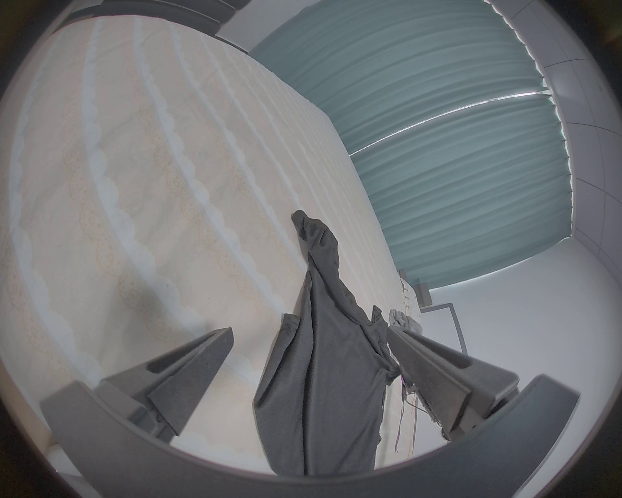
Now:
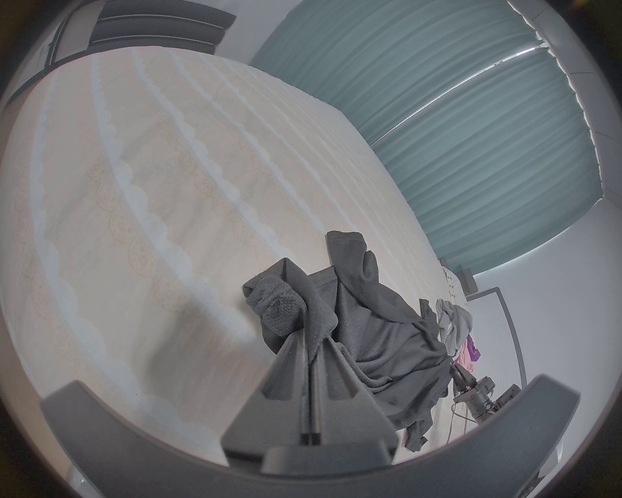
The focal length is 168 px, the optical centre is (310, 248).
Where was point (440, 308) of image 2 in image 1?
[392, 318]
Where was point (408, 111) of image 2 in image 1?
[393, 128]
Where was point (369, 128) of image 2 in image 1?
[351, 137]
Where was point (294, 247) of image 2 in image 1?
[255, 254]
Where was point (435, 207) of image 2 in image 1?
[401, 222]
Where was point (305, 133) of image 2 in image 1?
[286, 136]
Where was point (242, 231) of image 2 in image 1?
[207, 235]
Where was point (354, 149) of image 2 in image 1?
[332, 157]
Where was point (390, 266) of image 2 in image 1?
[346, 275]
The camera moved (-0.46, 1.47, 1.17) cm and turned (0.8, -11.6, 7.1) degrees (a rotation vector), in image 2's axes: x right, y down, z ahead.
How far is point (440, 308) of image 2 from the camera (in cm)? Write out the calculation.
Match in image 1: (392, 318)
Lens distortion: too large to triangulate
Depth ≈ 53.7 cm
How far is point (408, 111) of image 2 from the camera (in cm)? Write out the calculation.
Match in image 1: (393, 128)
Lens distortion: too large to triangulate
Depth ≈ 98.5 cm
